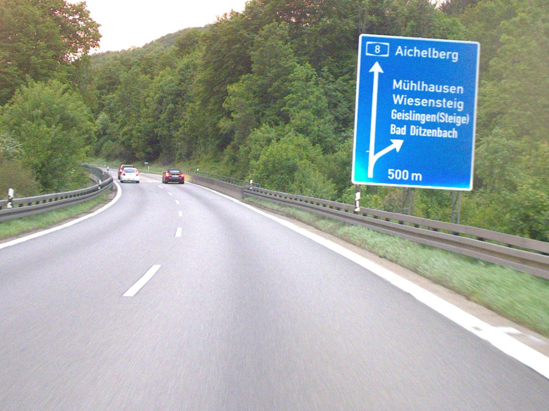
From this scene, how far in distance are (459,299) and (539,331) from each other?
11.6 feet

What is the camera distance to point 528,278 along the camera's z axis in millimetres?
16058

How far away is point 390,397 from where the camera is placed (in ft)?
28.9

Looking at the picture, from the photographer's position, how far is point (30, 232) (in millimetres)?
34146

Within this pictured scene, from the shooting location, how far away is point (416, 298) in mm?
16566

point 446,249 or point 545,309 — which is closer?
point 545,309

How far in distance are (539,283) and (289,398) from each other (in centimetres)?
772

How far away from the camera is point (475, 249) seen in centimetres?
2120

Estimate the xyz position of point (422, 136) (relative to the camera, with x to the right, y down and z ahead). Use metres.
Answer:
(5.46, -2.53, 44.98)

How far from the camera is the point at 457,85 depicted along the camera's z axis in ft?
148

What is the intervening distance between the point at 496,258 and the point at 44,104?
52259 millimetres

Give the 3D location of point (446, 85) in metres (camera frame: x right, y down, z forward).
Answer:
(6.36, -4.43, 45.03)

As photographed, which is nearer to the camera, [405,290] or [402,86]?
[405,290]

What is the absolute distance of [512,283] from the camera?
16.0 metres

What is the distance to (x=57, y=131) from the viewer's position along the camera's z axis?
193ft

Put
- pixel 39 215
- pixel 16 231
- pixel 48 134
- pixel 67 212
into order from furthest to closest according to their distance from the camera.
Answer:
1. pixel 48 134
2. pixel 67 212
3. pixel 39 215
4. pixel 16 231

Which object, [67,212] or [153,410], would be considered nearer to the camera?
[153,410]

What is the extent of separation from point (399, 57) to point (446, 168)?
442 centimetres

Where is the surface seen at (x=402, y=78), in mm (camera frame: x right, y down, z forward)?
(4745, -4671, 44911)

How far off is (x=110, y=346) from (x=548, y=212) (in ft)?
106

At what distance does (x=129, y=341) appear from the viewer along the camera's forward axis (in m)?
11.9

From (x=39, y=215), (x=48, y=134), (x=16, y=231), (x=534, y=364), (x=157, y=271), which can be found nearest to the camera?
(x=534, y=364)

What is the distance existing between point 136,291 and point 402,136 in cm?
2905
